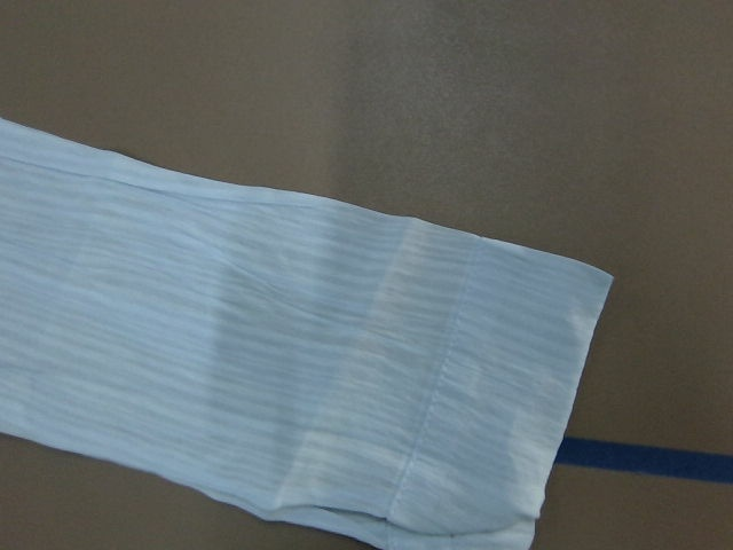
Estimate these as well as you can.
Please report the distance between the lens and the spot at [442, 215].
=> Around 21.2 centimetres.
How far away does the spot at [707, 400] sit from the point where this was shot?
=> 19.7 centimetres from the camera.
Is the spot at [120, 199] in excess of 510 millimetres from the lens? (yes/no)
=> no
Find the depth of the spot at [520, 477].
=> 19.3 centimetres, roughly.
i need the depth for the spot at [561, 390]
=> 20.0 centimetres, roughly.
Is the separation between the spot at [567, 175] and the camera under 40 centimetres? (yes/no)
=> yes
